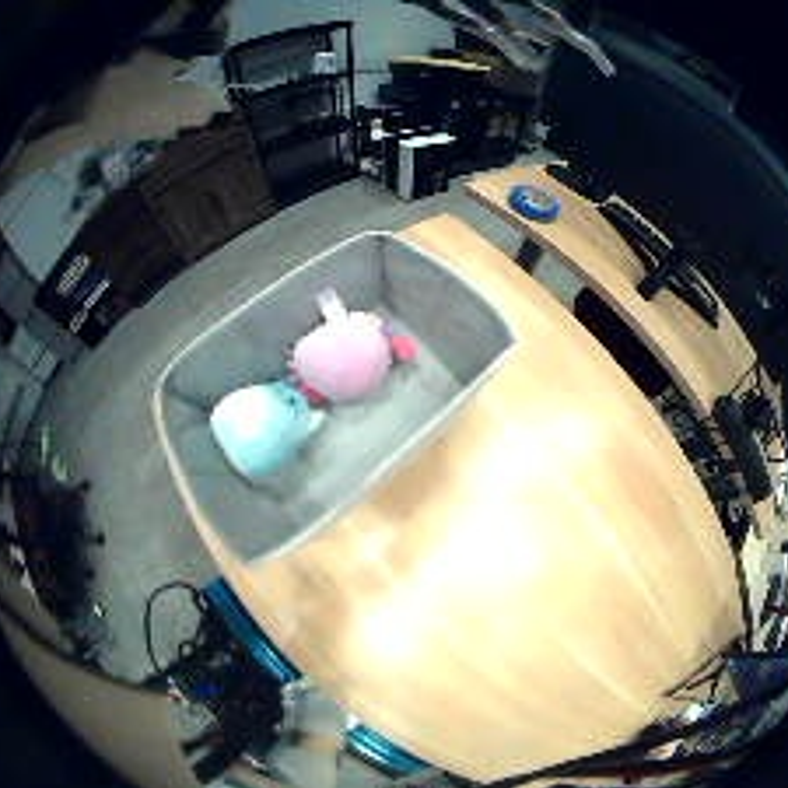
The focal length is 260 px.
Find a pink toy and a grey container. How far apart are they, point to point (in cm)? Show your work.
Pink toy: pixel (344, 358), depth ~ 30.6 cm
Grey container: pixel (383, 274), depth ~ 36.9 cm
Offset in the image plane ~ 13.8 cm
Depth offset = 36.9 - 30.6 = 6.3 cm
Total distance = sqrt(offset in the image plane**2 + depth offset**2) = sqrt(13.8**2 + 6.3**2) = 15.2 cm
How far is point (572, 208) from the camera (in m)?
0.53
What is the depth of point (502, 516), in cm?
33.3
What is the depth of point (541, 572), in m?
0.30
